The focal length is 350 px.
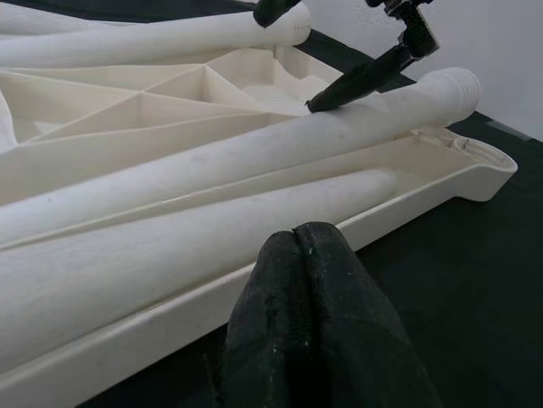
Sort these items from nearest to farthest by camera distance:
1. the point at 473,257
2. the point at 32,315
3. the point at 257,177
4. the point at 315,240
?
the point at 315,240
the point at 32,315
the point at 257,177
the point at 473,257

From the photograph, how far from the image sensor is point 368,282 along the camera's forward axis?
2.69 inches

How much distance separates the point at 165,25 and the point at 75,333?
289 mm

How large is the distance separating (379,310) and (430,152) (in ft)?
0.918

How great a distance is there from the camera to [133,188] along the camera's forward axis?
6.56 inches

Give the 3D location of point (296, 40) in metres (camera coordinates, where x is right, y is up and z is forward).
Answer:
(0.024, 0.184, 0.400)

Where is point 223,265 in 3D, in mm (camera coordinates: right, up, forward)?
(-24, -30, 156)

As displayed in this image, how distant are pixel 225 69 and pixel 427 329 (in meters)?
0.301

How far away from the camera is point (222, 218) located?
16.4 centimetres

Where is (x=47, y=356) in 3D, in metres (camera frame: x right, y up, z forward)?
(-0.080, -0.055, 0.119)

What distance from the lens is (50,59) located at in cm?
26.1

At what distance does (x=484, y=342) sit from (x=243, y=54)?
1.103 feet

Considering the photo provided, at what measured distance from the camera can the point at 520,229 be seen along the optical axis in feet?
1.003

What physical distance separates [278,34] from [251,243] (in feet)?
0.988

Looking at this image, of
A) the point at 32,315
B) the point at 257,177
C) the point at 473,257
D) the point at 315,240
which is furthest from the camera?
the point at 473,257

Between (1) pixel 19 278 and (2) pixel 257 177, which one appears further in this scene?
(2) pixel 257 177

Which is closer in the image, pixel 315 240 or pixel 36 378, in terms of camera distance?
pixel 315 240

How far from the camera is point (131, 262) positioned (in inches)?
5.32

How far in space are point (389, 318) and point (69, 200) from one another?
14.6cm

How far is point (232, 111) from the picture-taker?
0.807 ft

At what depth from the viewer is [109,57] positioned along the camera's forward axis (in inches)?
11.28

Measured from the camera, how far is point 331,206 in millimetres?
205

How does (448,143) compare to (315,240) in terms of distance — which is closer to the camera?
(315,240)
